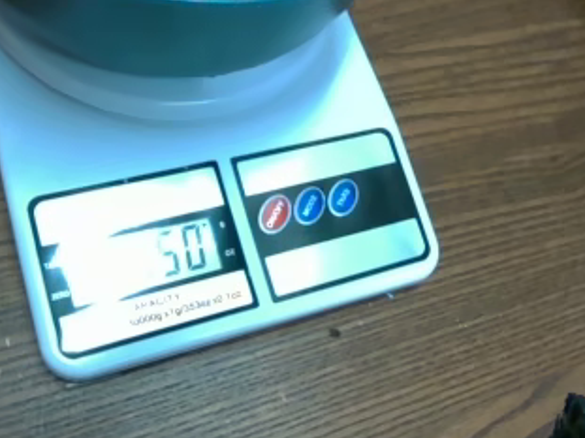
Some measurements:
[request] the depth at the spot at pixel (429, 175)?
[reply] 27.6 centimeters
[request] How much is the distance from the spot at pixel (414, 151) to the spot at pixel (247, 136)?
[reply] 8.6 centimeters
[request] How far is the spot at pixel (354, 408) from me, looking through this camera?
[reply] 22.8 centimeters
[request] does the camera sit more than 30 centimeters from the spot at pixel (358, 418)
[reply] nope
